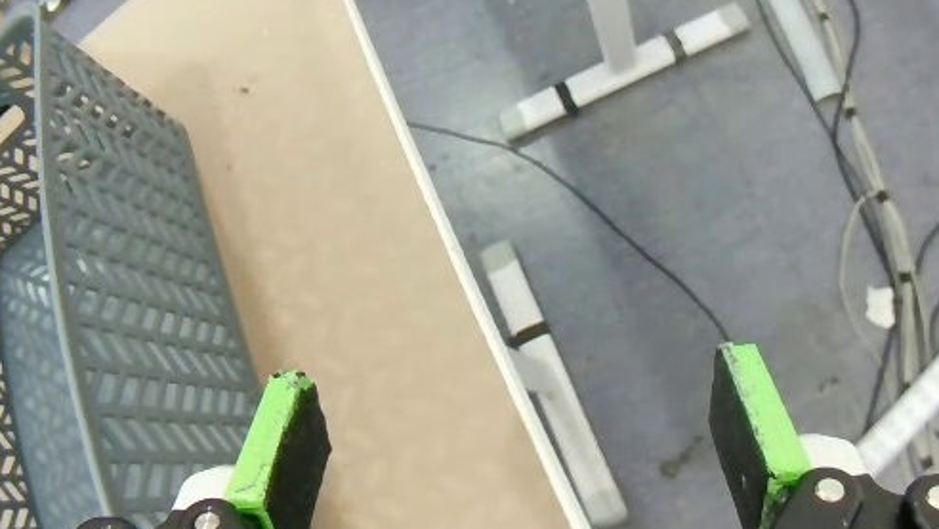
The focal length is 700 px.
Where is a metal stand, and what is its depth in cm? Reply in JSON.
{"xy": [535, 352], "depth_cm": 116.2}
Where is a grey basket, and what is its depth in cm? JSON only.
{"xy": [88, 377], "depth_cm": 19.9}
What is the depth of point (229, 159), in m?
0.352
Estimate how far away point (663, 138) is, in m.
1.221
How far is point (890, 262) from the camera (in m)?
1.070
